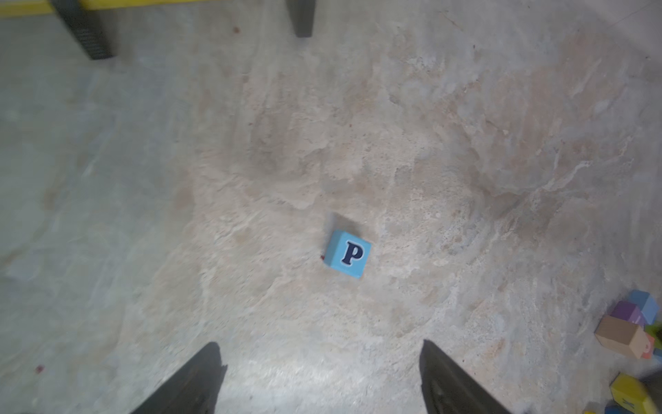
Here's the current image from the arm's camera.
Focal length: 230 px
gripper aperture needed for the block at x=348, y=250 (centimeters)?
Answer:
3.2
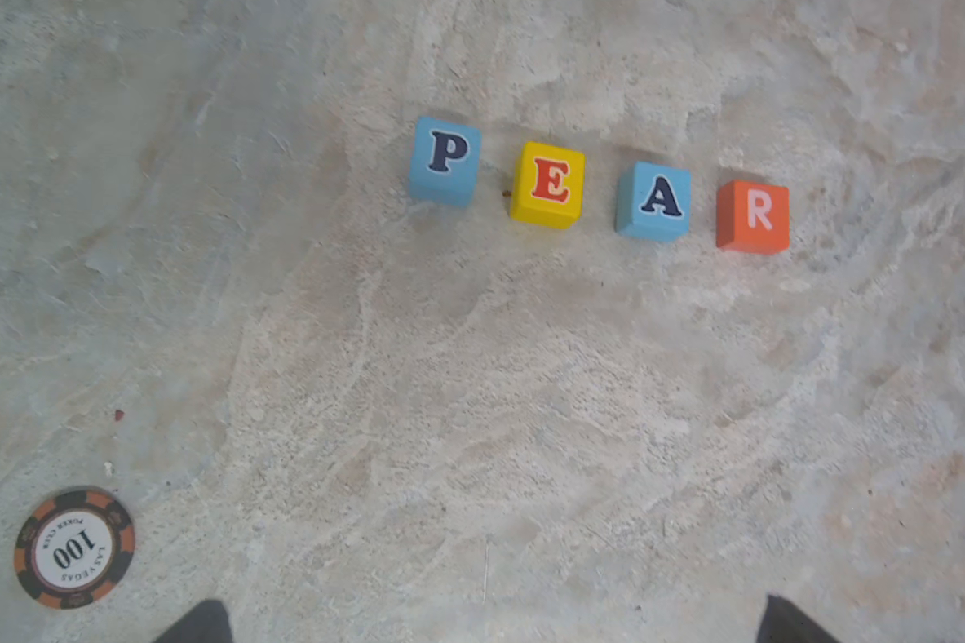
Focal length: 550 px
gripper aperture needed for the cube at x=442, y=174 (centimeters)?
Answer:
2.9
